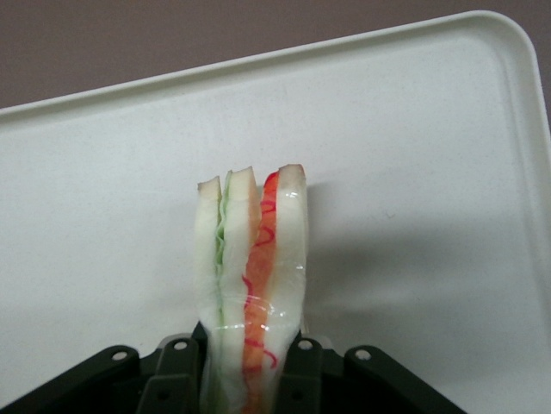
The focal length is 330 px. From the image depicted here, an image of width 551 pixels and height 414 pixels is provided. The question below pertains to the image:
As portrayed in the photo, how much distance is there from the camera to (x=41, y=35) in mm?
204

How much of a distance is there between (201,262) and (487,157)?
0.602 ft

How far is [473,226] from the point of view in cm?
20.5

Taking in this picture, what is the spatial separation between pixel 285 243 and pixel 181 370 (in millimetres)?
55

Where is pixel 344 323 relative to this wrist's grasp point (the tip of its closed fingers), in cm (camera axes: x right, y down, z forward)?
(5.3, 1.6, 4.2)

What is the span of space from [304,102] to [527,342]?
0.667 feet

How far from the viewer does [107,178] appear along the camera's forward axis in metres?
0.205

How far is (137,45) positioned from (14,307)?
17.9 centimetres

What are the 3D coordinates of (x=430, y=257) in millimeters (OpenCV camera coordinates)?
(94, 28, 205)

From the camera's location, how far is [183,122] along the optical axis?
0.204 meters

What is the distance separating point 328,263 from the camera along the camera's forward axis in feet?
0.673

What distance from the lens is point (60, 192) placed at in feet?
0.672

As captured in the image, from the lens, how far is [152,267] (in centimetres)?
20.6

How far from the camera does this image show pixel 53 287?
20.6 cm

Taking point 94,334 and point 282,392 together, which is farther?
point 94,334

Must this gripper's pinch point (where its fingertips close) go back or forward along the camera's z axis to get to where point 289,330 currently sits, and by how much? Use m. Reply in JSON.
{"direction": "back", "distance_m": 0.045}

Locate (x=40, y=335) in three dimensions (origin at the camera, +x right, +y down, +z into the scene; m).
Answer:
(-0.148, 0.077, 0.207)

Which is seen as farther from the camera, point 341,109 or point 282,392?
point 341,109

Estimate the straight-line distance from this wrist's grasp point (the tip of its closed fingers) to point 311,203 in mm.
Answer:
77

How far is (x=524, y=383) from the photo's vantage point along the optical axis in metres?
0.207

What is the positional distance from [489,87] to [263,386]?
0.699 ft

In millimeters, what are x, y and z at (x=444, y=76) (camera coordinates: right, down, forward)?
(103, -83, 204)

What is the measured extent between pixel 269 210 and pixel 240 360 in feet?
0.182

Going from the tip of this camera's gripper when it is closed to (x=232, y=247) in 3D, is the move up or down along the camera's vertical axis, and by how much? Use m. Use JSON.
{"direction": "up", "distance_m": 0.039}
